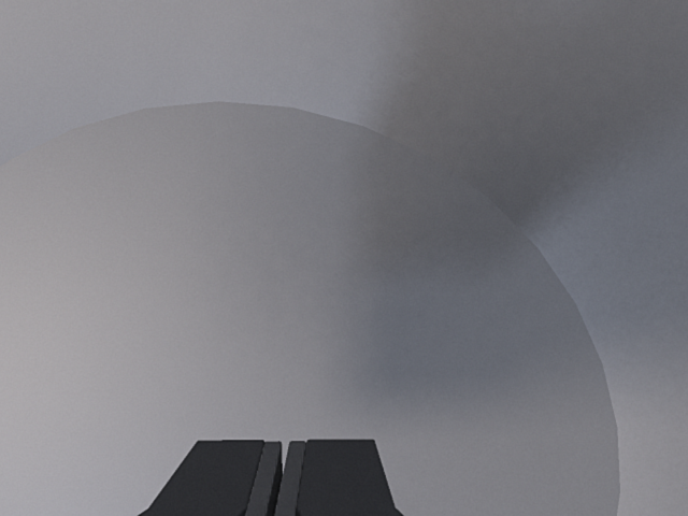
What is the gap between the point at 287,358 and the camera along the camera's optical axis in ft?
0.474

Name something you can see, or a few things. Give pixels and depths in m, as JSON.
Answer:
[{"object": "plate", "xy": [372, 249], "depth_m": 0.141}]

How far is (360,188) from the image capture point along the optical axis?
5.49 inches

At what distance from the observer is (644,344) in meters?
0.141

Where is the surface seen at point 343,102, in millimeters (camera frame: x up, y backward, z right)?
(25, -136, 0)

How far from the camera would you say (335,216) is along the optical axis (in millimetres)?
140

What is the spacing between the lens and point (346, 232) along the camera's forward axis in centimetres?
14.1

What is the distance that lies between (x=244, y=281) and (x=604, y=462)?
2.81 inches

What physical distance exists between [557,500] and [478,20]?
0.085 m

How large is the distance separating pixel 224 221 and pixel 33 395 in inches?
1.77

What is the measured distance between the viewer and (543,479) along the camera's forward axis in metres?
0.148

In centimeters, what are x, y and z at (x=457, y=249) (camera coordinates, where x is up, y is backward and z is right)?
(0.1, -14.1, 1.9)

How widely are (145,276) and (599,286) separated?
0.077 metres

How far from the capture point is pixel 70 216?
14.0cm

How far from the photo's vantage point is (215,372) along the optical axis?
0.475ft
